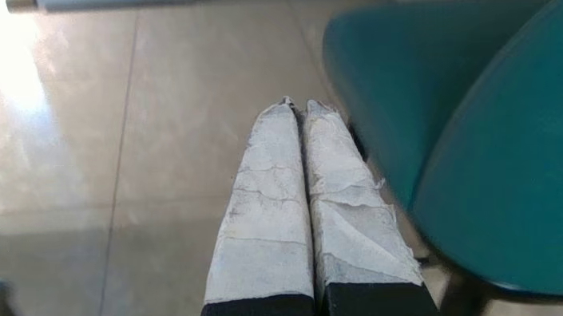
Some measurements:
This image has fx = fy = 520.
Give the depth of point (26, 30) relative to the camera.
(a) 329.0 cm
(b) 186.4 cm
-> b
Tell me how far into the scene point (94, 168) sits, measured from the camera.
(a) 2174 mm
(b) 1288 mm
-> b
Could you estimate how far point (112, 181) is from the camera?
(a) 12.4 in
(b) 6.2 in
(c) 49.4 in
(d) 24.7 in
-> c
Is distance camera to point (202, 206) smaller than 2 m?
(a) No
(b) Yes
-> b
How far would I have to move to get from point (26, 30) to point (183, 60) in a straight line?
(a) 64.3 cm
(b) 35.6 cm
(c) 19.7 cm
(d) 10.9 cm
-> a
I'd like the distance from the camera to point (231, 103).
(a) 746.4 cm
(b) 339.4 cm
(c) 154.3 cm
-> c
